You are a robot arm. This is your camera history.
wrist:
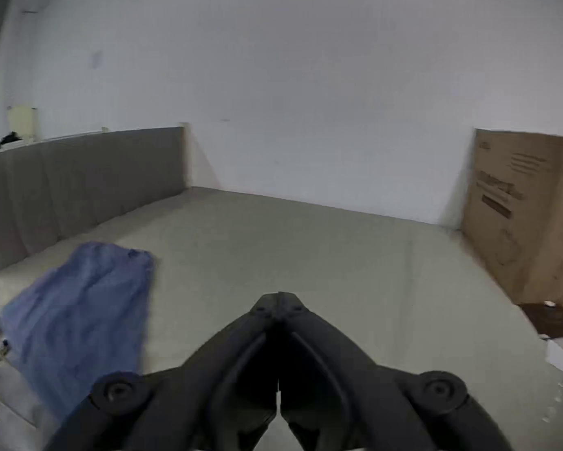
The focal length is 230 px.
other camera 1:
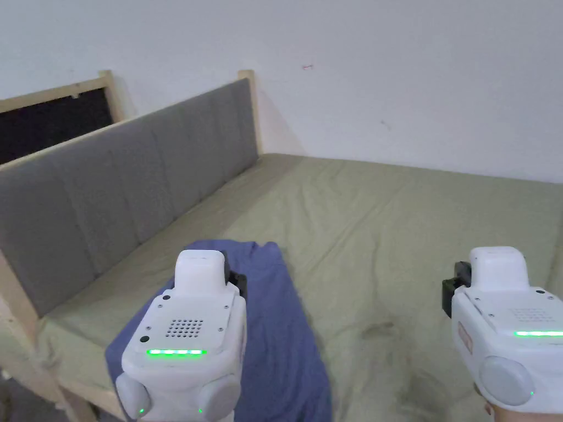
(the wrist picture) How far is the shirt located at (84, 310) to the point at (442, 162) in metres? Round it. 1.39 m
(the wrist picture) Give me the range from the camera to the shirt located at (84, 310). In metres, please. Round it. 0.37 m
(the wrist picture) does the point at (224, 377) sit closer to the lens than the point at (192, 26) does yep
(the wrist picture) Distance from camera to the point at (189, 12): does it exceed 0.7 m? yep
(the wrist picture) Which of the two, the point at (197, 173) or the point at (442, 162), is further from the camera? the point at (197, 173)
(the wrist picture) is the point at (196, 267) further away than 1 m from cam nope
